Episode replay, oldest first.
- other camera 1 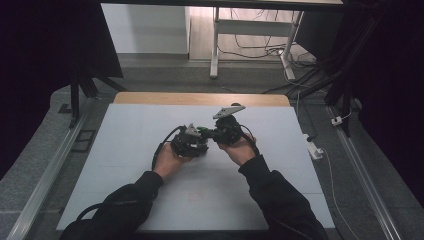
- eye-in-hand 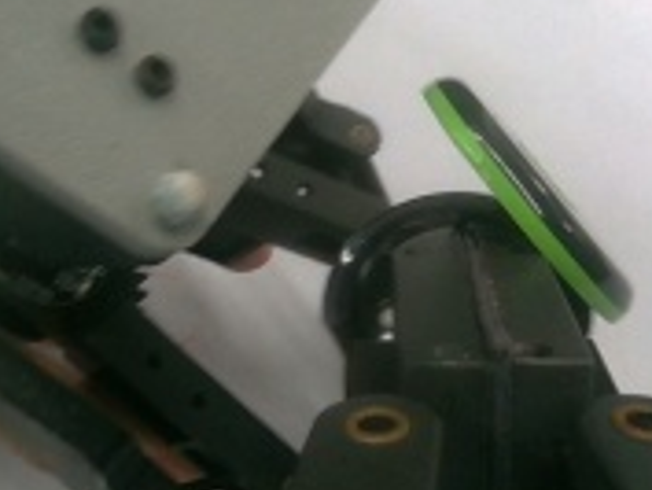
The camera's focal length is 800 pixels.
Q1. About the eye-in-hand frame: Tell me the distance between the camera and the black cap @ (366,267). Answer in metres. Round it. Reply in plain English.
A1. The black cap @ (366,267) is at a depth of 0.13 m.

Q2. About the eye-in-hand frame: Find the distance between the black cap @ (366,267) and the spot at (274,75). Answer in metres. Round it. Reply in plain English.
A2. Straight-line distance, the black cap @ (366,267) to the spot at (274,75): 0.06 m.

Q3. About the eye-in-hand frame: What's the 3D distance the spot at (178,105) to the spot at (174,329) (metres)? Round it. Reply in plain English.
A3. The segment joining the spot at (178,105) and the spot at (174,329) has a length of 0.18 m.

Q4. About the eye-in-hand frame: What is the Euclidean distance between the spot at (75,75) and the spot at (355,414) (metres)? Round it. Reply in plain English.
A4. Between the spot at (75,75) and the spot at (355,414), the distance is 0.05 m.

